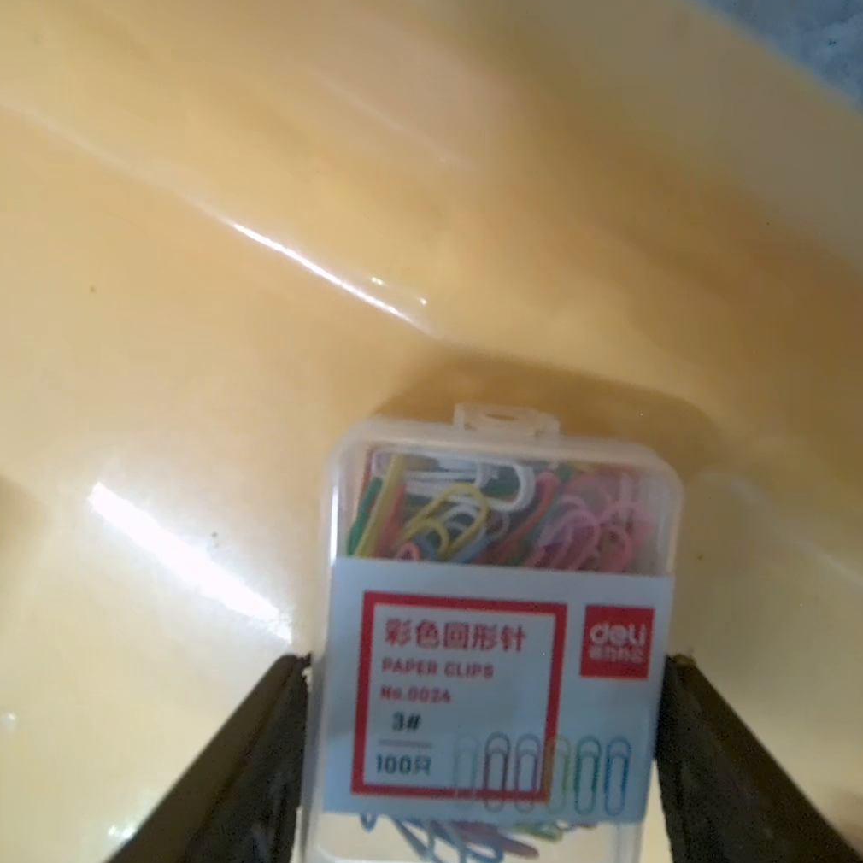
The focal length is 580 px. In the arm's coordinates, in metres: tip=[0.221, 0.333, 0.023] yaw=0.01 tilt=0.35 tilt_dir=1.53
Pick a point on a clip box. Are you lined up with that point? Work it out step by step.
Clip box: pixel (502, 533)
Going straight down, the gripper lands at: (474, 693)
Error right in the image ≈ 0.003 m
Error up in the image ≈ 0.029 m
Image right, in the arm's axes = (cos(yaw), sin(yaw)) = (cos(0.01), sin(0.01)) = (1.000, 0.010)
Image up, in the arm's axes = (-sin(yaw), cos(yaw)) = (-0.010, 1.000)
Move = error right × image right + error up × image up = 0.003 × (1.000, 0.010) + 0.029 × (-0.010, 1.000) = (0.003, 0.029) m
Goal = tip + move = (0.221, 0.333) + (0.003, 0.029) = (0.224, 0.362) m
Distance to move = √(0.003² + 0.029²) = 0.029 m
Lined up (within 0.02 m)? 0.029 ≥ 0.02, so no
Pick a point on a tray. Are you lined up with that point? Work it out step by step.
Tray: pixel (169, 213)
Going straight down, the gripper lands at: (474, 693)
Error right in the image ≈ -0.051 m
Error up in the image ≈ 0.073 m
Image right, in the arm's axes = (cos(yaw), sin(yaw)) = (cos(0.01), sin(0.01)) = (1.000, 0.010)
Image up, in the arm's axes = (-sin(yaw), cos(yaw)) = (-0.010, 1.000)
Move = error right × image right + error up × image up = -0.051 × (1.000, 0.010) + 0.073 × (-0.010, 1.000) = (-0.052, 0.072) m
Goal = tip + move = (0.221, 0.333) + (-0.052, 0.072) = (0.169, 0.405) m
Distance to move = √((-0.052)² + 0.072²) = 0.089 m
Lined up (within 0.02 m)? 0.089 ≥ 0.02, so no
